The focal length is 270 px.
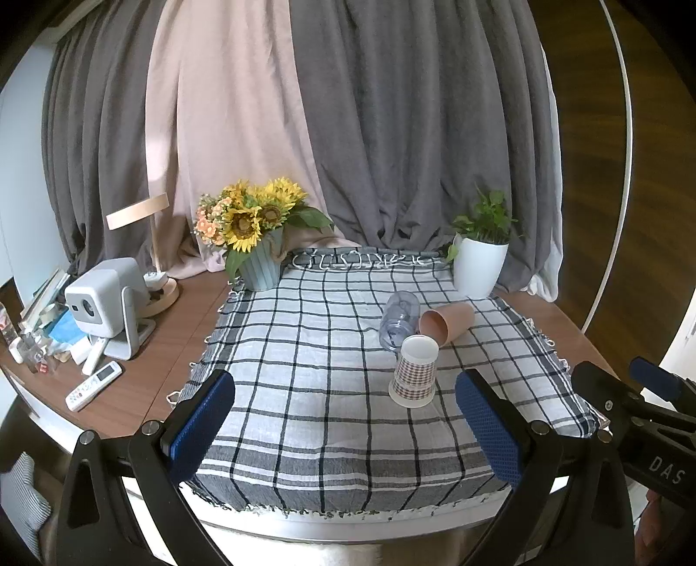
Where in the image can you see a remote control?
(94, 385)

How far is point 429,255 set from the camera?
77.9 cm

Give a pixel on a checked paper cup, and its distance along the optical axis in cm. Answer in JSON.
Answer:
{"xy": [414, 373], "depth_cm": 34.3}

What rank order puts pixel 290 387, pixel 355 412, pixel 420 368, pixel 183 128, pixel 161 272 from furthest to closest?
1. pixel 161 272
2. pixel 183 128
3. pixel 290 387
4. pixel 355 412
5. pixel 420 368

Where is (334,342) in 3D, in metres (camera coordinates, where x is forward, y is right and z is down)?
(0.501, -0.020, 0.088)

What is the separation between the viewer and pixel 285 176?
0.655 m

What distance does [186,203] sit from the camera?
70.0cm

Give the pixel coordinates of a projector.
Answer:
(105, 301)

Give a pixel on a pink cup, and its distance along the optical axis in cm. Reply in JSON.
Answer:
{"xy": [448, 325], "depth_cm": 44.6}

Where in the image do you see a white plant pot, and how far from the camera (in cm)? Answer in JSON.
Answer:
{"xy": [479, 266], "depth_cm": 58.4}

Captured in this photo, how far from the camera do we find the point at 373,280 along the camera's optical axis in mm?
718

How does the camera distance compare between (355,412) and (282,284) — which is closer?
(355,412)

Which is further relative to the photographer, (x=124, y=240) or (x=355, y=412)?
(x=124, y=240)

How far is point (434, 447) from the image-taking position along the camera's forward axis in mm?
305

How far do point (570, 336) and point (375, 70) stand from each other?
2.676 ft

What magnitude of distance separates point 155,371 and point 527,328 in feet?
2.627

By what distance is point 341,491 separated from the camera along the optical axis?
264mm

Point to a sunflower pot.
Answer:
(257, 248)

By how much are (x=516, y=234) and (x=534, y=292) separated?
0.614 feet

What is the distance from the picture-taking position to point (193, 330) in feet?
1.745

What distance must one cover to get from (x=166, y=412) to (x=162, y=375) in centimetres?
9.4

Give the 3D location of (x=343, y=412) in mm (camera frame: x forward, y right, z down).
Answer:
(365, -2, 171)

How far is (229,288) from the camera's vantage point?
0.695 m
